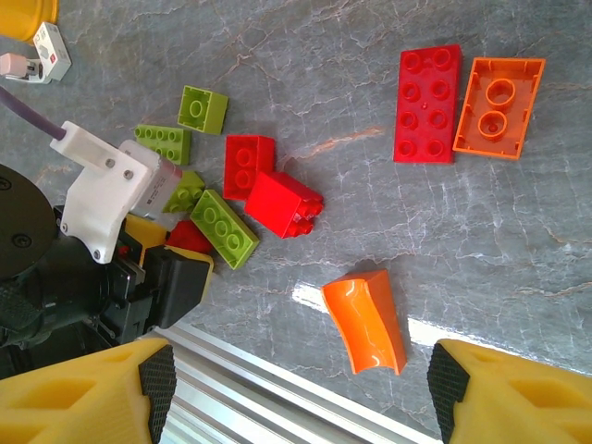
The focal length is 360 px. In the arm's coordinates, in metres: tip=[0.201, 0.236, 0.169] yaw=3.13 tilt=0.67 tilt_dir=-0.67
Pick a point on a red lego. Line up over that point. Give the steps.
Red lego: pixel (430, 69)
Spot straight below the gripper: (434, 261)
Offset right in the image ≈ 0.001 m
Offset up in the image ≈ 0.110 m
Image right, in the arm's axes = (cos(yaw), sin(yaw)) = (cos(3.13), sin(3.13)) = (-1.000, 0.012)
Image up, in the arm's axes = (-sin(yaw), cos(yaw)) = (-0.012, -1.000)
Move = offset right × image right + offset up × image up = 0.001 × (-1.000, 0.012) + 0.110 × (-0.012, -1.000) = (-0.002, -0.110) m
New position = tip + move = (0.201, 0.236) + (-0.002, -0.110) = (0.199, 0.126) m
Distance to move = √((-0.002)² + (-0.110)²) = 0.110 m
Already lined up (within 0.02 m)? 0.110 ≥ 0.02, so no
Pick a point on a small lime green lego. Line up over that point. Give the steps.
Small lime green lego: pixel (218, 222)
Spot straight below the gripper: (434, 261)
Offset right in the image ≈ -0.166 m
Offset up in the image ≈ 0.020 m
Image right, in the arm's axes = (cos(yaw), sin(yaw)) = (cos(3.13), sin(3.13)) = (-1.000, 0.012)
Image up, in the arm's axes = (-sin(yaw), cos(yaw)) = (-0.012, -1.000)
Move = offset right × image right + offset up × image up = -0.166 × (-1.000, 0.012) + 0.020 × (-0.012, -1.000) = (0.166, -0.022) m
New position = tip + move = (0.201, 0.236) + (0.166, -0.022) = (0.367, 0.214) m
Distance to move = √(0.166² + (-0.022)²) = 0.167 m
Already lined up (within 0.02 m)? 0.167 ≥ 0.02, so no
